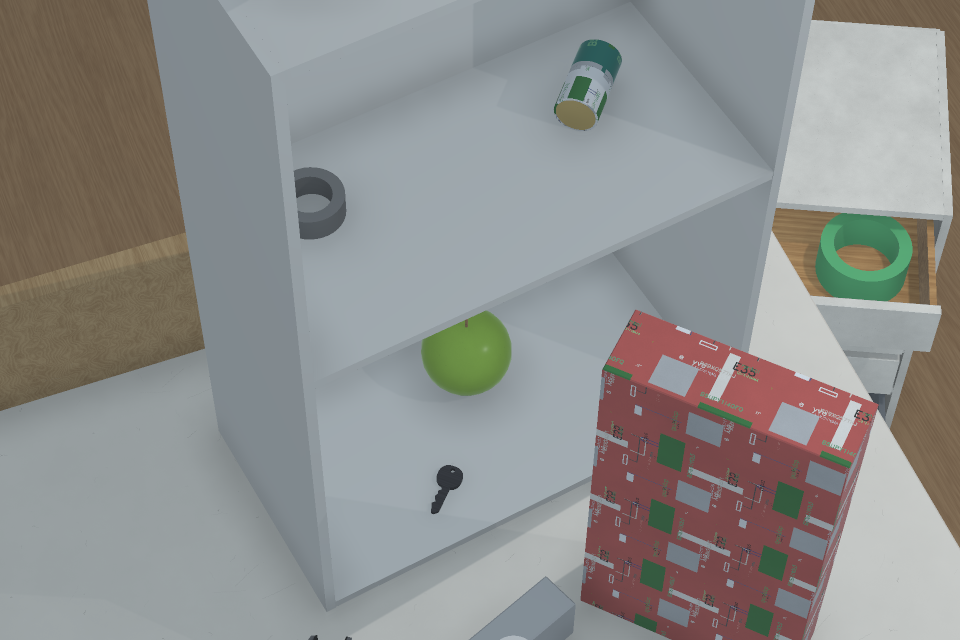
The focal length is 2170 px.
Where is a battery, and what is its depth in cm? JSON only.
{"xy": [588, 85], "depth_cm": 153.8}
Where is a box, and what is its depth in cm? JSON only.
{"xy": [716, 488], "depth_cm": 147.2}
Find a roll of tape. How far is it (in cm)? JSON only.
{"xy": [327, 189], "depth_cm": 150.8}
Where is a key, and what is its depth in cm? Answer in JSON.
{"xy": [446, 485], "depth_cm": 173.0}
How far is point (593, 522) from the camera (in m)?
1.582
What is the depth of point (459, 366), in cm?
173.5
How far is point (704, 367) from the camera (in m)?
1.426
